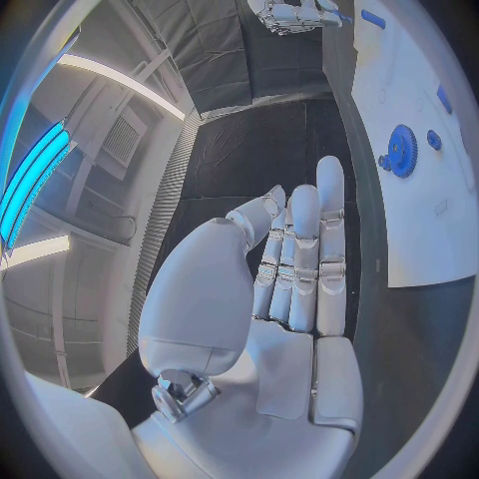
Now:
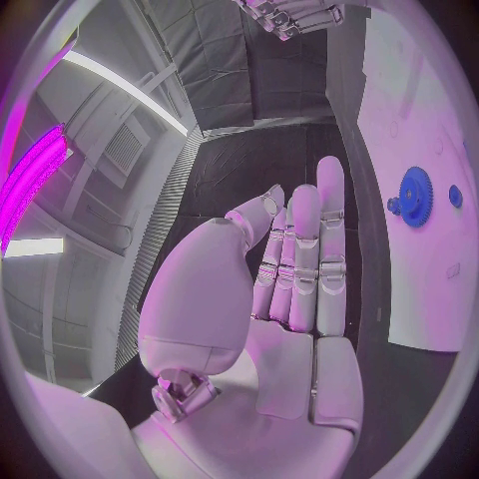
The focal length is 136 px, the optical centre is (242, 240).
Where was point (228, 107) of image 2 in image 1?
[225, 87]
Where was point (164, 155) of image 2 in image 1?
[162, 142]
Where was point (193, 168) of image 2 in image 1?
[192, 151]
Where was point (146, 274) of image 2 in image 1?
[152, 260]
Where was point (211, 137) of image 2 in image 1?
[209, 118]
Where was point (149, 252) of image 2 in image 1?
[154, 239]
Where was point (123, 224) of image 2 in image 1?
[126, 214]
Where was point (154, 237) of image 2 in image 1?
[158, 223]
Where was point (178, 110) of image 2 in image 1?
[173, 95]
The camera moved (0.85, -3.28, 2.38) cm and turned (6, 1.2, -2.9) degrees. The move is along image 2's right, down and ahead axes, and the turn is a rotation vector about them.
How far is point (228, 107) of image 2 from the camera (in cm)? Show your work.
Match in image 1: (225, 87)
Lens distortion: too large to triangulate
Estimated depth ≈ 95.4 cm
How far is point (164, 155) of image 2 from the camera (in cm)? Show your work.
Match in image 1: (162, 142)
Lens distortion: too large to triangulate
Estimated depth ≈ 172.7 cm
